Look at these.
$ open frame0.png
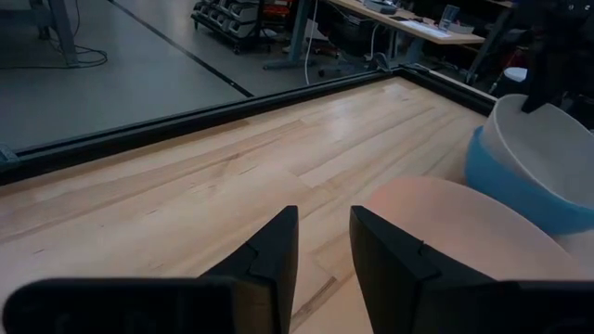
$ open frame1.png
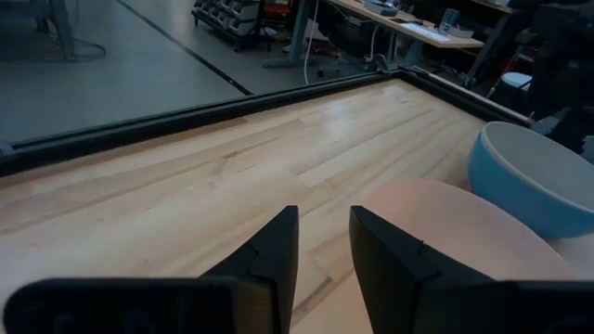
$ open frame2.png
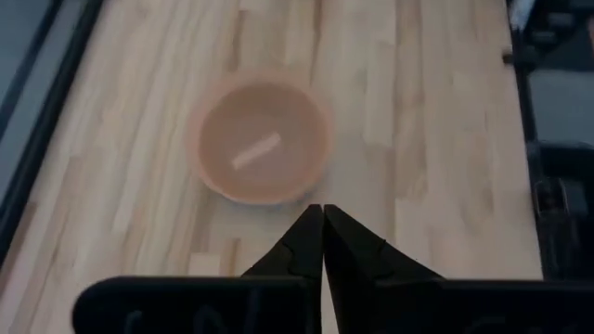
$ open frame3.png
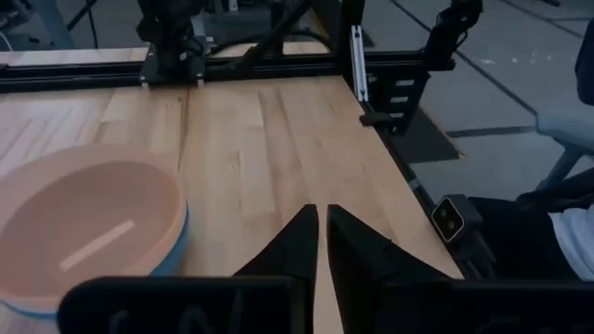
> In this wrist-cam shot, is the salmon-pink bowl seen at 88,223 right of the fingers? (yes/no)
No.
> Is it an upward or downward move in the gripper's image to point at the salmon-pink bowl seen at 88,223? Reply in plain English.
Down, in the image.
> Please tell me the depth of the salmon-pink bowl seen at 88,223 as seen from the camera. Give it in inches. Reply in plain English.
The salmon-pink bowl seen at 88,223 sits about 13.1 inches away.
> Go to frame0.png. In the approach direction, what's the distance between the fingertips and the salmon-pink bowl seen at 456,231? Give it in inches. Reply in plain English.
6.5 inches more.
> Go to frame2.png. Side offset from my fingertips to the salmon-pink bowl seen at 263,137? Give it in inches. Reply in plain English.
Probably 2.5 inches to the left.
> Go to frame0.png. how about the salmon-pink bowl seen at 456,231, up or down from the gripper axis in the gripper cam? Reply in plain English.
Needs to go down.
